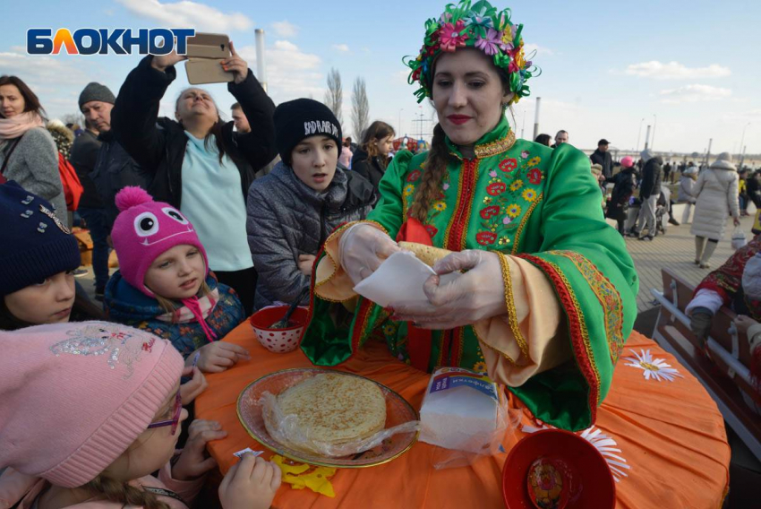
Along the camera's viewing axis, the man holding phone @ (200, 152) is 187.0 centimeters out.
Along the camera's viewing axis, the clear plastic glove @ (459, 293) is 67.7 centimeters out.
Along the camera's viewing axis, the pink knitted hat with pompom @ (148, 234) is 131.2 centimeters out.
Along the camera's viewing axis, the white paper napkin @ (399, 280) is 72.5 centimeters out.
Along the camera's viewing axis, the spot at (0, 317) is 109.3 centimeters out.
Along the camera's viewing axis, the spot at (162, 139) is 182.3 centimeters out.
